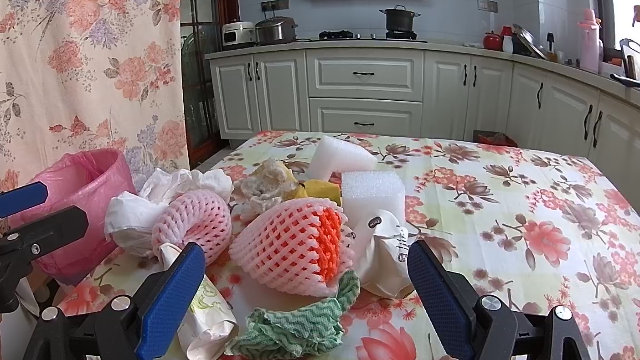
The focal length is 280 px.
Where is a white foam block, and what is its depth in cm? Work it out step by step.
Pixel: (367, 192)
Edges: (342, 200), (405, 197)
Apparent size = √((405 - 342)² + (200 - 197)²) = 63 px
True size ≈ 6.6 cm
Distance from the camera = focal length · true size / apparent size = 280 · 6.6 / 63 = 29.3 cm
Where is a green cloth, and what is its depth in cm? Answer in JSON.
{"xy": [308, 330], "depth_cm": 17.0}
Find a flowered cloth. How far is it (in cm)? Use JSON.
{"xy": [539, 231], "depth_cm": 25.7}
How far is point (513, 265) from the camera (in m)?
0.223
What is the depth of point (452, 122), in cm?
156.9
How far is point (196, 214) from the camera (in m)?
0.248
